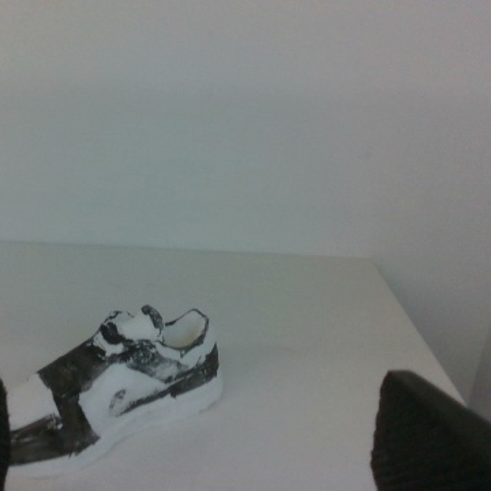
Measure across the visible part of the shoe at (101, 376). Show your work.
Physical span ≈ 6.6 cm
Opposite edges: (85, 341), (130, 435)
Span in pixels = √((130 - 85)² + (435 - 341)²) = 104 px
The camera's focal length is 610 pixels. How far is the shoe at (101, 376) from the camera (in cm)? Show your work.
Depth = focal length · physical span / span in pixels = 610 · 6.6 / 104 = 38.7 cm
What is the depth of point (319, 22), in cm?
57.6
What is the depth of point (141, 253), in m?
0.674
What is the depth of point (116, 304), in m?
0.555
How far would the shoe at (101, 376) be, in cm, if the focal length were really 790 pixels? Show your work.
Depth = focal length · physical span / span in pixels = 790 · 6.6 / 104 = 50.1 cm
